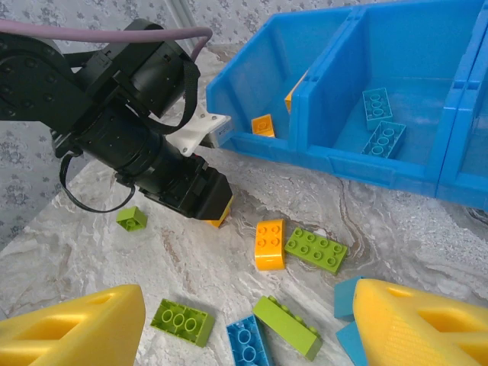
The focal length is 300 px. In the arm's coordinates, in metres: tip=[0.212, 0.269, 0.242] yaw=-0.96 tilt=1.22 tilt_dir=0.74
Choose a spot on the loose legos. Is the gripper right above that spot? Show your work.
Loose legos: pixel (312, 251)
Spot straight below the gripper: below the image
Offset right in the image: about -0.002 m
Offset up in the image: about 0.132 m
Image right, in the arm's axes = (cos(yaw), sin(yaw)) = (cos(-0.96), sin(-0.96)) = (0.574, -0.819)
Image up, in the arm's axes = (-sin(yaw), cos(yaw)) = (0.819, 0.574)
Move = offset right * image right + offset up * image up = -0.002 * (0.574, -0.819) + 0.132 * (0.819, 0.574) = (0.107, 0.077) m
Target = tip + move = (0.212, 0.269) + (0.107, 0.077) = (0.319, 0.346) m
Length of the move = sqrt(0.107^2 + 0.077^2) = 0.132 m
Lined up (within 0.02 m)? 0.132 >= 0.02, so no
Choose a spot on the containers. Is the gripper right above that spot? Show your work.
Containers: pixel (381, 172)
Spot straight below the gripper: below the image
Offset right in the image: about 0.090 m
Offset up in the image: about 0.184 m
Image right, in the arm's axes = (cos(yaw), sin(yaw)) = (cos(-0.96), sin(-0.96)) = (0.574, -0.819)
Image up, in the arm's axes = (-sin(yaw), cos(yaw)) = (0.819, 0.574)
Move = offset right * image right + offset up * image up = 0.090 * (0.574, -0.819) + 0.184 * (0.819, 0.574) = (0.202, 0.032) m
Target = tip + move = (0.212, 0.269) + (0.202, 0.032) = (0.414, 0.301) m
Length of the move = sqrt(0.202^2 + 0.032^2) = 0.205 m
Lined up (within 0.02 m)? 0.205 >= 0.02, so no
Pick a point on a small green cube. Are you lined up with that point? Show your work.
Small green cube: pixel (130, 219)
Spot straight below the gripper: below the image
Offset right in the image: about -0.252 m
Offset up in the image: about 0.228 m
Image right, in the arm's axes = (cos(yaw), sin(yaw)) = (cos(-0.96), sin(-0.96)) = (0.574, -0.819)
Image up, in the arm's axes = (-sin(yaw), cos(yaw)) = (0.819, 0.574)
Move = offset right * image right + offset up * image up = -0.252 * (0.574, -0.819) + 0.228 * (0.819, 0.574) = (0.042, 0.337) m
Target = tip + move = (0.212, 0.269) + (0.042, 0.337) = (0.254, 0.606) m
Length of the move = sqrt(0.042^2 + 0.337^2) = 0.340 m
Lined up (within 0.02 m)? 0.340 >= 0.02, so no
